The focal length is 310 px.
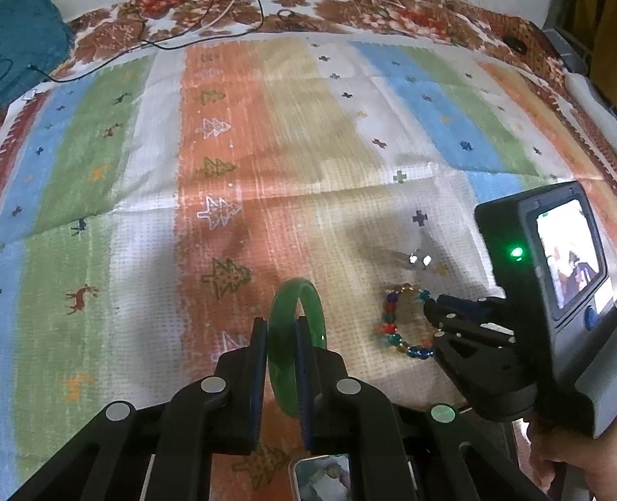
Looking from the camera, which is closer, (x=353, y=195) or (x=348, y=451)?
(x=348, y=451)

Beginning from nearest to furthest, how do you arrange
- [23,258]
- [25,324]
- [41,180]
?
[25,324], [23,258], [41,180]

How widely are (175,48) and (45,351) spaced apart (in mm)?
530

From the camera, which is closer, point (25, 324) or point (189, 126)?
point (25, 324)

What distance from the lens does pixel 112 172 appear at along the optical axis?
28.2 centimetres

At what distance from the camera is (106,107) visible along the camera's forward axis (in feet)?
1.128

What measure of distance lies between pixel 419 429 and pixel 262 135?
1.078 ft

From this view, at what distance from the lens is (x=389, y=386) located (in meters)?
0.210

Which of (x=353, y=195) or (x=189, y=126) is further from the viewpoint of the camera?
(x=189, y=126)

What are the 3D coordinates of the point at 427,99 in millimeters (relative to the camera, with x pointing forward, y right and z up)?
(417, 191, 236)

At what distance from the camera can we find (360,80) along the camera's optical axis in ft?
1.362

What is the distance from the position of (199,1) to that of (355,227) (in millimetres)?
721

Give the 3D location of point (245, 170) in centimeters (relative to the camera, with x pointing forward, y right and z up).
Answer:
(30.0, -6.3, 8.1)

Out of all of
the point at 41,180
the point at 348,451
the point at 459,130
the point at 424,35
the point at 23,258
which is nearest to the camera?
the point at 348,451

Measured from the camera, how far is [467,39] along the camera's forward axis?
0.615 metres

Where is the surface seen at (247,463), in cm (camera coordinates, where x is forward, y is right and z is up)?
(16.7, -3.8, -14.3)

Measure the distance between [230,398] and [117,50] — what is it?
0.700m

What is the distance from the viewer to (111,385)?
0.586 feet

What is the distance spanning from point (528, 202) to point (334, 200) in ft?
0.663

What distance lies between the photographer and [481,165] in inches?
13.69

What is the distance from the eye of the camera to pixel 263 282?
24.3cm

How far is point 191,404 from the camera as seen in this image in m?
0.063

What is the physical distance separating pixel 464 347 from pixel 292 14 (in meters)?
0.712
